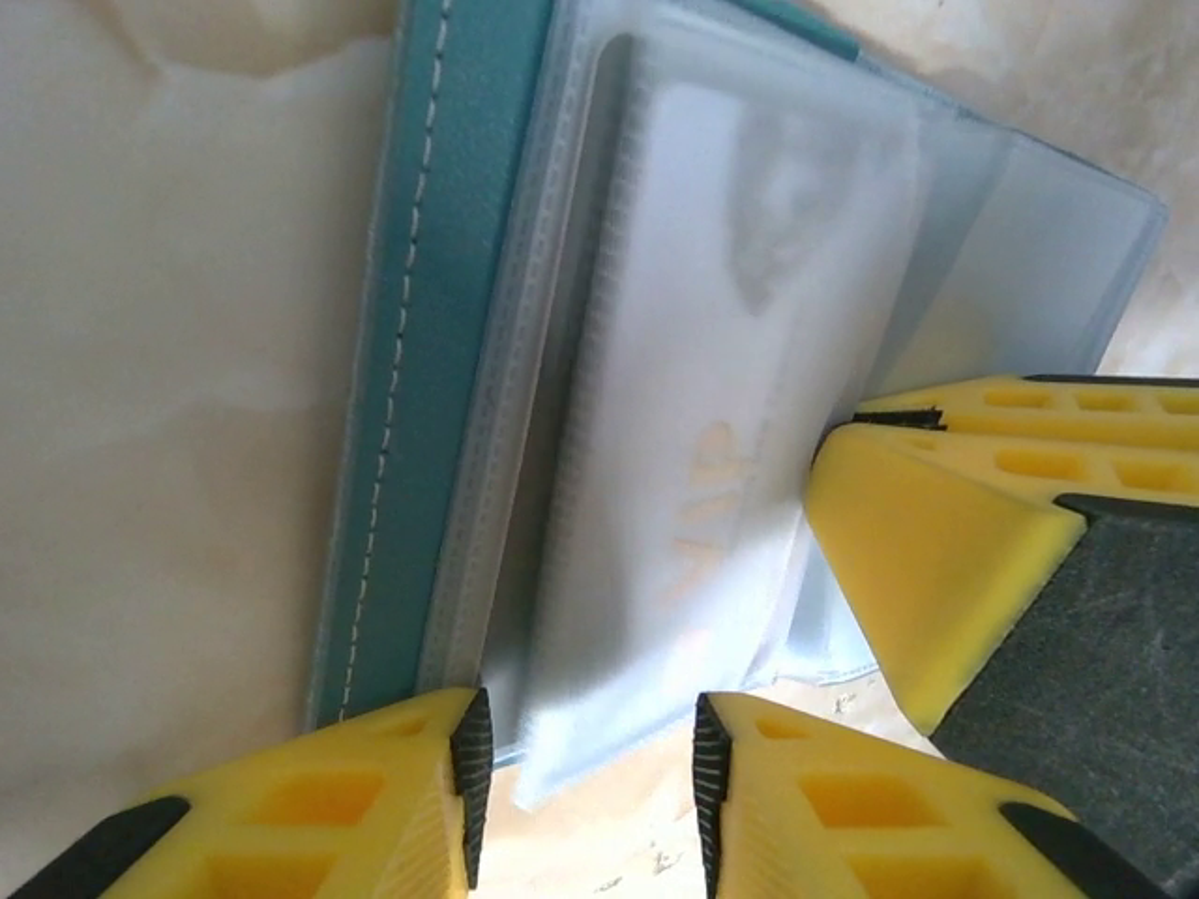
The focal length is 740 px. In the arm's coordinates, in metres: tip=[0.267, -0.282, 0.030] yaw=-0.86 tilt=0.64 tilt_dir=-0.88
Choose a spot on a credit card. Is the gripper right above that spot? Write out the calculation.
Credit card: at (729, 338)
Spot straight below the gripper: (561, 691)
Gap right in the image ≈ 0.024 m
Gap up in the image ≈ 0.046 m
Image right, in the arm's axes = (cos(yaw), sin(yaw)) = (cos(-0.86), sin(-0.86)) = (0.652, -0.758)
Image up, in the arm's axes = (-sin(yaw), cos(yaw)) = (0.758, 0.652)
Move = gap right × image right + gap up × image up = 0.024 × (0.652, -0.758) + 0.046 × (0.758, 0.652) = (0.051, 0.012) m
Target = tip + move = (0.267, -0.282) + (0.051, 0.012) = (0.318, -0.270) m
Length of the move = √(0.051² + 0.012²) = 0.052 m
Lined up (within 0.02 m)? 0.052 ≥ 0.02, so no
